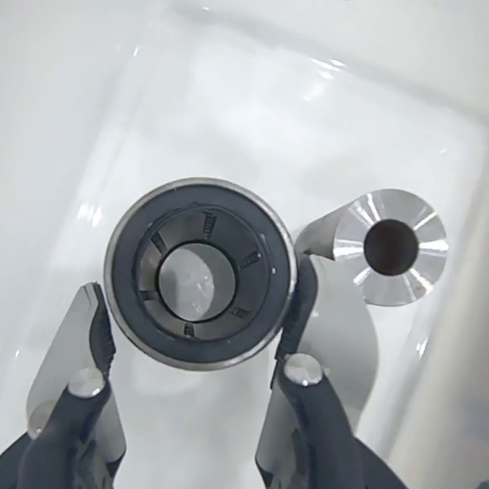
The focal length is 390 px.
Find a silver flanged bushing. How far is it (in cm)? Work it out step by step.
Pixel: (392, 245)
Edge pixels: (338, 209), (436, 281)
Size in the image = √((436 - 338)² + (281 - 209)²) = 122 px
Real size ≈ 3.9 cm
Depth = focal length · real size / size in the image = 390 · 3.9 / 122 = 12.5 cm
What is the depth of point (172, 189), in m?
0.100
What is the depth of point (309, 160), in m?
0.170
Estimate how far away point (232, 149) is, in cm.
16.9
